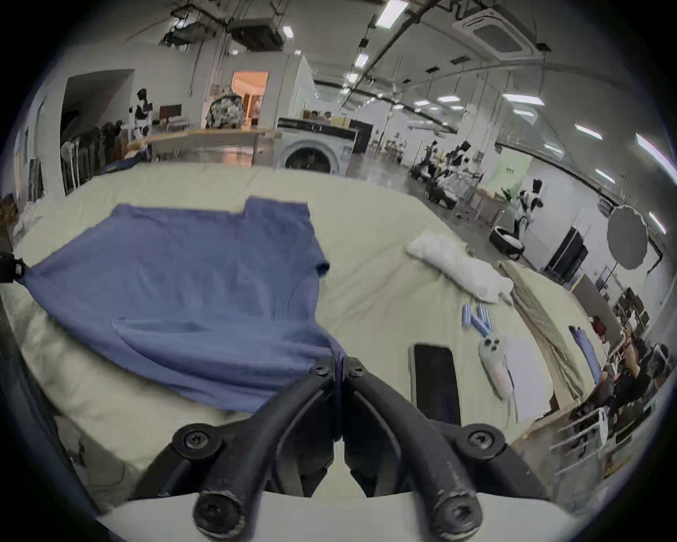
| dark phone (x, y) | 436,381 |
